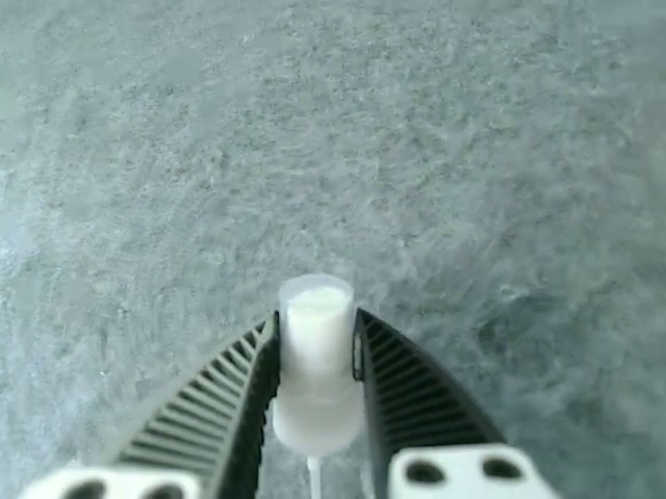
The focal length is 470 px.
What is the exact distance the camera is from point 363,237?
199mm

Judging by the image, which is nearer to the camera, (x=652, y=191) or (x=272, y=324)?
(x=272, y=324)

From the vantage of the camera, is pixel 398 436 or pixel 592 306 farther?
pixel 592 306

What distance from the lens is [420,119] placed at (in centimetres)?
21.2

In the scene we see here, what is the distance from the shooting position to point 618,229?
182 millimetres

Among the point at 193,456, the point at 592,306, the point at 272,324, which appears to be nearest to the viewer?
the point at 193,456

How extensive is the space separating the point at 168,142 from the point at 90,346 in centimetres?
10.2

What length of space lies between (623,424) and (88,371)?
20.9 centimetres

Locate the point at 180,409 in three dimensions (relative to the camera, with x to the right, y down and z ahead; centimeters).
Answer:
(-2.9, 3.0, 9.1)

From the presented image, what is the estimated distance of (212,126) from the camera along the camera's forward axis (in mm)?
231

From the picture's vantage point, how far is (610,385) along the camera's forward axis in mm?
166

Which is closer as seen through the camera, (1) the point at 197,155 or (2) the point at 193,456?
(2) the point at 193,456

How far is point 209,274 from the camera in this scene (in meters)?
0.206

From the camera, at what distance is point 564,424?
0.541ft

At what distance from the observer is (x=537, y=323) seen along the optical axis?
0.176 meters

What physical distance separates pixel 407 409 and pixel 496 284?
108mm

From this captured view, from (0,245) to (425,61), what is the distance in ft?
0.741

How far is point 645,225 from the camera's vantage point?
7.12 inches

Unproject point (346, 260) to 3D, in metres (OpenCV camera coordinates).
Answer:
(0.006, 0.003, 0.197)

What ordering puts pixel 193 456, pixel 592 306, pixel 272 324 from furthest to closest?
pixel 592 306 > pixel 272 324 > pixel 193 456

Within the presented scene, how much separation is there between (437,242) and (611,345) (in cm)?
7.2

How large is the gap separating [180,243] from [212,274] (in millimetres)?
23

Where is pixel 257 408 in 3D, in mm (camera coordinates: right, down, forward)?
(-16, 33, 99)
